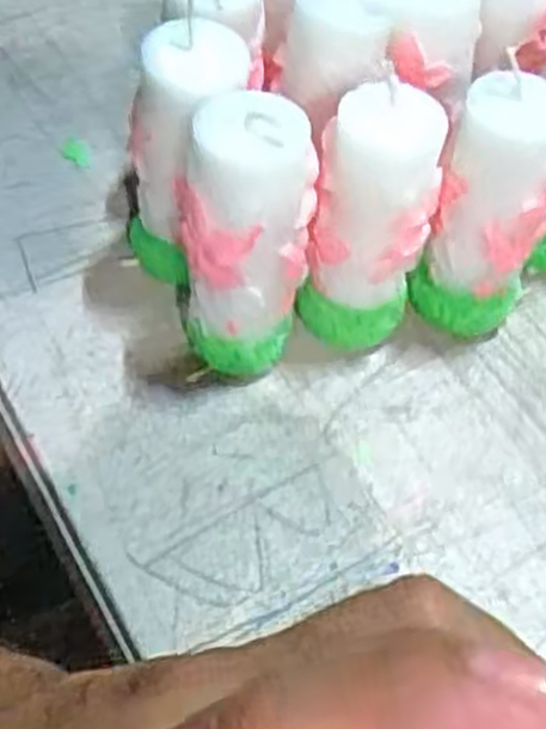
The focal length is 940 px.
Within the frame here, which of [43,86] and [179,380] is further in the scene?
[43,86]

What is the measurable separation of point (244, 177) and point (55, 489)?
13.2 centimetres

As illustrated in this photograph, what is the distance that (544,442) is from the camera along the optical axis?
0.35 meters

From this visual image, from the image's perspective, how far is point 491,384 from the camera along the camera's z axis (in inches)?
14.43

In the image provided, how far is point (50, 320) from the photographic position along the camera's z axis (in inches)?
14.77

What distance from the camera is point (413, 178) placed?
0.30 meters

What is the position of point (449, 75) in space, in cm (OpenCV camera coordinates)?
(6.7, -10.9, 34.6)

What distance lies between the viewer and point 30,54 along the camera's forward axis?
0.47 m

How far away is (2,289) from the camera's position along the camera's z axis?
383mm

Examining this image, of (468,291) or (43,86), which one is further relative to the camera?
(43,86)

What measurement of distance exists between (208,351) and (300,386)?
0.04 metres

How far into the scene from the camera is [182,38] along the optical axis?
0.30m

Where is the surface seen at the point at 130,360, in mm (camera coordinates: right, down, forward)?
(-54, -2, 365)

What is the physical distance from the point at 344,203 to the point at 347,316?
58 millimetres

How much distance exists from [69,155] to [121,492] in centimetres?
17.4

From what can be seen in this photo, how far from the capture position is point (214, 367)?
0.36 m

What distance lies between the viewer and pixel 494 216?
32.6 cm

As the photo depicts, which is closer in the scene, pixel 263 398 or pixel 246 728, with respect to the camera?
pixel 246 728

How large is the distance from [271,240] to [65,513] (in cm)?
12.0

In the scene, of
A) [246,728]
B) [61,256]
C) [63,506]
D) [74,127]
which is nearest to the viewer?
[246,728]

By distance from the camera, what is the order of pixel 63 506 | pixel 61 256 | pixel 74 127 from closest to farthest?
pixel 63 506
pixel 61 256
pixel 74 127

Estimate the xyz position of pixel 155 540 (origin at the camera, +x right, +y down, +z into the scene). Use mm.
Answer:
(-40, 60, 329)

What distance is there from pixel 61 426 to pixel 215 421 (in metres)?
0.06
